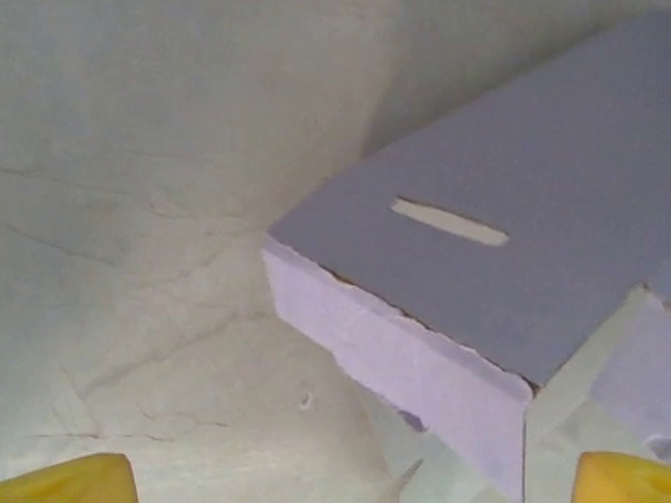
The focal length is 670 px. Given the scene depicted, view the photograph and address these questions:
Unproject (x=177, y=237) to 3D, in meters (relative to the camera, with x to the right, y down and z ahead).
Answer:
(-0.061, -0.006, 0.259)

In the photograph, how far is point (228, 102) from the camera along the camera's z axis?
25.8cm

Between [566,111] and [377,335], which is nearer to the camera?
[377,335]

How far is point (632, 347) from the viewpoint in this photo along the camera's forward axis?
154 millimetres

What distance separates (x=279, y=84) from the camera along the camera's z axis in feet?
0.873

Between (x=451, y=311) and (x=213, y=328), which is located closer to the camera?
(x=451, y=311)

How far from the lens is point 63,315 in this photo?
0.804ft

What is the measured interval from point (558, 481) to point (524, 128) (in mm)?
243

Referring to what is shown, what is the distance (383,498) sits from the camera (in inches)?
12.92

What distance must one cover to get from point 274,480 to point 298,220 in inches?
5.35

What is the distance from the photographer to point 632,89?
0.761 feet

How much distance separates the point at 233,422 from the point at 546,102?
18.0cm

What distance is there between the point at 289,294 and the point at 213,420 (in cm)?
8.8

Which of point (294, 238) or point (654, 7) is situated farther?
point (654, 7)

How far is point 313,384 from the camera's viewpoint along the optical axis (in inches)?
11.75

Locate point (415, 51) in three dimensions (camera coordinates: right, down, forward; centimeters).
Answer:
(3.5, -8.8, 29.1)

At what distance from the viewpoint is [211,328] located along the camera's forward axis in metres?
0.272
